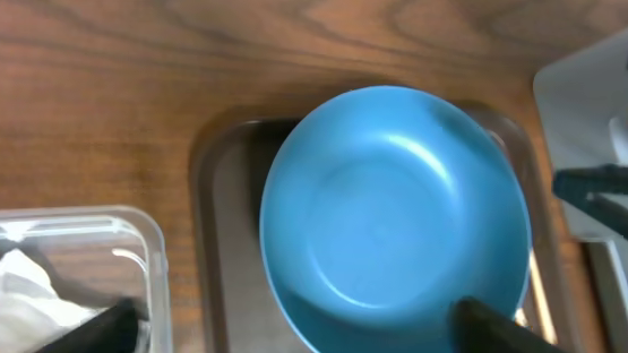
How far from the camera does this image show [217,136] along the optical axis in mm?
274

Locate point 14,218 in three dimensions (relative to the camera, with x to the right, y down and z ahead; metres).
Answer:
(-0.192, 0.027, 0.226)

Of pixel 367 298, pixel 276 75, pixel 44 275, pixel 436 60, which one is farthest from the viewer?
pixel 436 60

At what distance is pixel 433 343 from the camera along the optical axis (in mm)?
262

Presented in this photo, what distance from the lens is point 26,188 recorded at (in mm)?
232

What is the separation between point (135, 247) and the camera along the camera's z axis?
24.2 cm

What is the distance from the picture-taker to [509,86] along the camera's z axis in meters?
0.370

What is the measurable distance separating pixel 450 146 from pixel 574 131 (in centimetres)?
13.6

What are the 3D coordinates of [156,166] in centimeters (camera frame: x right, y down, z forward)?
(-11.2, -0.7, 25.8)

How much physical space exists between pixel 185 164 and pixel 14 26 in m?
0.153

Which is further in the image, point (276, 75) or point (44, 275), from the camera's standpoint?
point (276, 75)

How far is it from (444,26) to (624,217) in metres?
0.254

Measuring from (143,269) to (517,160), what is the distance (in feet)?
1.076

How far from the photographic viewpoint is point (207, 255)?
252 mm

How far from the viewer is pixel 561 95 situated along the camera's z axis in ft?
1.144

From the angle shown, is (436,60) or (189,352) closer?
(189,352)

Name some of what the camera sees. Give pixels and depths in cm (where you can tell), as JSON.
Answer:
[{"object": "clear tub", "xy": [151, 264]}, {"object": "plate", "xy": [389, 218], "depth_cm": 29.8}]

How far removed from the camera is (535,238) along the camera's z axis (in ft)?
1.085
